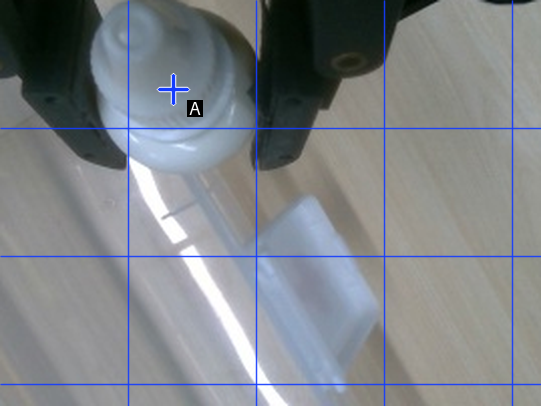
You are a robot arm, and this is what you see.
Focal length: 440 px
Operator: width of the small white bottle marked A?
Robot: Roughly 2.8cm
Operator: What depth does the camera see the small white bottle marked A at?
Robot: Roughly 6.9cm
